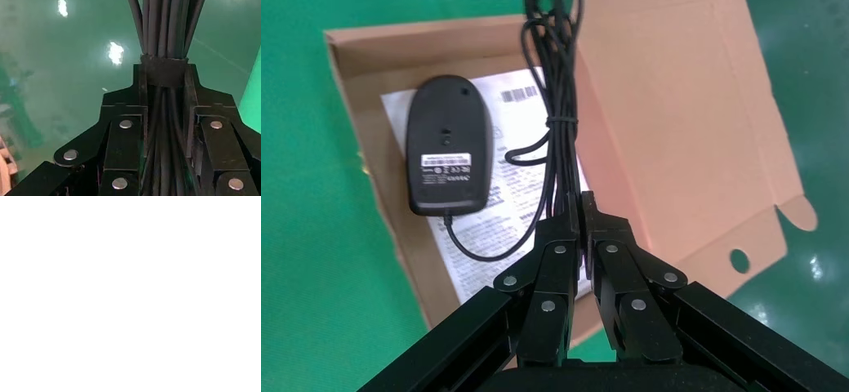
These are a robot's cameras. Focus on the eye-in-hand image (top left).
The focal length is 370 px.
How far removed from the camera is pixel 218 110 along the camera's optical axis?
0.133 m

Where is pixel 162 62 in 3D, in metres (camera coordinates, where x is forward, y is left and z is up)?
(0.153, -0.013, 0.015)

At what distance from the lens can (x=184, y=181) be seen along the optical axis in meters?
0.157

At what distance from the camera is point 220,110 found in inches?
5.20

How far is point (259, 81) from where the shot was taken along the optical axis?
43.1cm

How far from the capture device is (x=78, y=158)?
0.365 ft

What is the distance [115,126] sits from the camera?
12.4 centimetres

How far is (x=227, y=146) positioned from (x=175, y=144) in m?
0.047

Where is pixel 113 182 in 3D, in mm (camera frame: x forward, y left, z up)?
(97, 4, -22)

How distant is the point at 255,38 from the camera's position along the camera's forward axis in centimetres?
42.0

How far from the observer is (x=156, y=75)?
0.155 m

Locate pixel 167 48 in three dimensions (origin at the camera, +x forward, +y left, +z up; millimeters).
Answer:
(152, -15, 21)

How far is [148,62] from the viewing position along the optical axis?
0.512 ft
